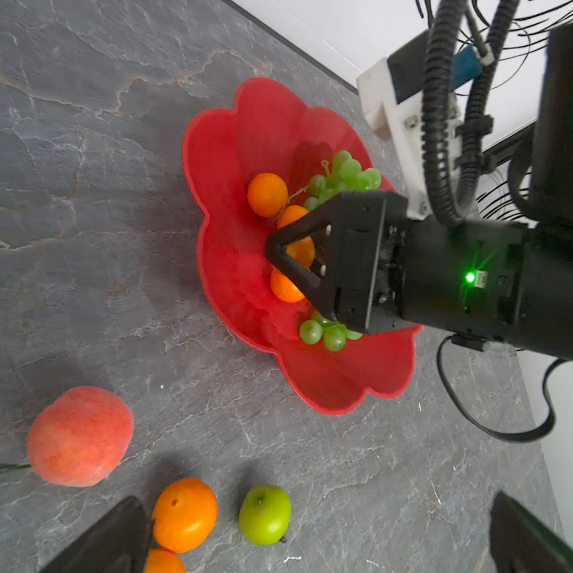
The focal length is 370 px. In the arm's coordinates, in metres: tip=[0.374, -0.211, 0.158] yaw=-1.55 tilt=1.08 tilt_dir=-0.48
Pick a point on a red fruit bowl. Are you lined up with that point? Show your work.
Red fruit bowl: pixel (277, 135)
Going straight down, the gripper lands at: (120, 496)
Error right in the image ≈ 0.063 m
Error up in the image ≈ 0.258 m
Image right, in the arm's axes = (cos(yaw), sin(yaw)) = (cos(-1.55), sin(-1.55)) = (0.021, -1.000)
Image up, in the arm's axes = (-sin(yaw), cos(yaw)) = (1.000, 0.021)
Move = error right * image right + error up * image up = 0.063 * (0.021, -1.000) + 0.258 * (1.000, 0.021) = (0.259, -0.058) m
Goal = tip + move = (0.374, -0.211) + (0.259, -0.058) = (0.633, -0.269) m
Length of the move = sqrt(0.259^2 + (-0.058)^2) = 0.265 m
Lined up (within 0.02 m)? 0.265 >= 0.02, so no
